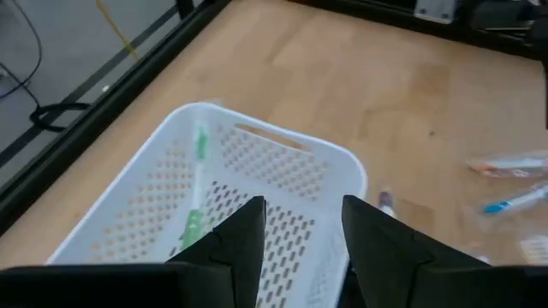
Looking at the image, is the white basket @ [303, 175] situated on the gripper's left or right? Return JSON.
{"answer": "right"}

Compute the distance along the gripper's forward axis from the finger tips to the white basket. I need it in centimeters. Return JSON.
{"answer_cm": 11.0}

